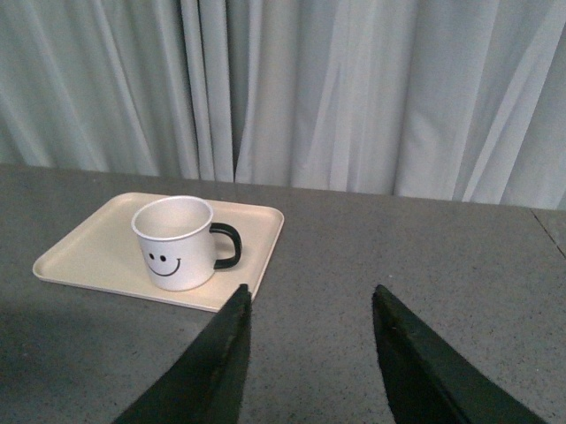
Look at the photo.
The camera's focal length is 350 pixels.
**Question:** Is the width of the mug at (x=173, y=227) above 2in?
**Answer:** Yes.

